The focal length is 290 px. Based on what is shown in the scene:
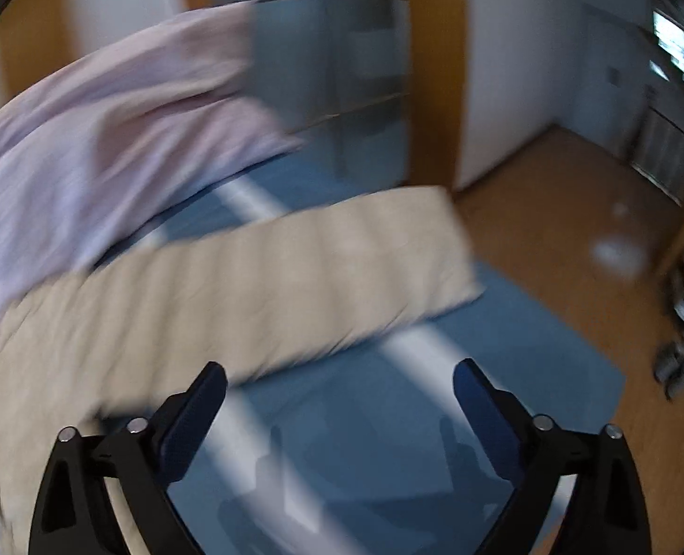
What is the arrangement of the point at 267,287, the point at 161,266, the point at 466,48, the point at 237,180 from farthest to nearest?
the point at 466,48
the point at 237,180
the point at 161,266
the point at 267,287

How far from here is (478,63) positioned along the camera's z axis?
0.90 m

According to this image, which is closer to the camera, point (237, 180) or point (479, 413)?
point (479, 413)

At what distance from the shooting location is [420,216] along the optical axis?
239 mm

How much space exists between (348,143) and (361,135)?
0.08 metres

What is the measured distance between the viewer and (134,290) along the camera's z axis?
0.711 feet

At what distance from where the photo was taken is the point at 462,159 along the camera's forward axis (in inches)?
50.69

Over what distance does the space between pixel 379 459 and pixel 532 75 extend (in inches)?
90.03

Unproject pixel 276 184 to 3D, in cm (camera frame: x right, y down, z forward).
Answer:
(-8.2, -11.7, 34.4)

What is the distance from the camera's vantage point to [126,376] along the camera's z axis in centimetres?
15.6

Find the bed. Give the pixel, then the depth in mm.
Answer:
(387, 446), 146 mm

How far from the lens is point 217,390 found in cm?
9.6

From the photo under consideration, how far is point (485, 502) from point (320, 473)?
10.0cm

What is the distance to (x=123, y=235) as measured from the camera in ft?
0.96

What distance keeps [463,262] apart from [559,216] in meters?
1.81

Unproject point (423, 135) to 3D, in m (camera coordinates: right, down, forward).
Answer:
(0.413, -0.718, 1.297)

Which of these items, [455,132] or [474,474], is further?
[455,132]

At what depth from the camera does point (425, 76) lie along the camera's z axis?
3.413 ft
